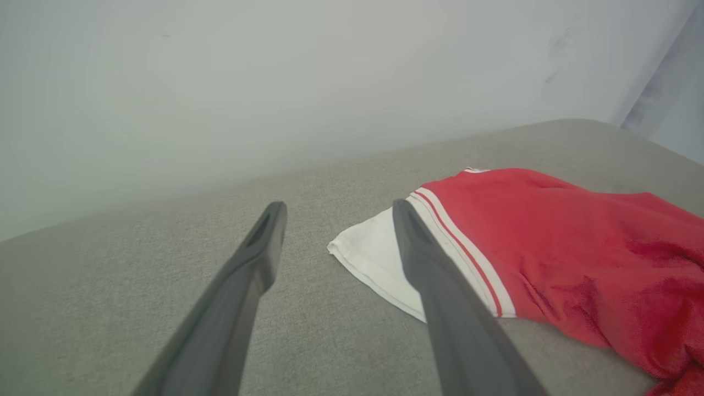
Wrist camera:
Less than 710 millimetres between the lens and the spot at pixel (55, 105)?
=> Yes.
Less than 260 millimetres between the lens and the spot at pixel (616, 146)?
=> No.
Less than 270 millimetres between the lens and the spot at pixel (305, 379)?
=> Yes.
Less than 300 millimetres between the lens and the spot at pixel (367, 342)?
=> Yes.
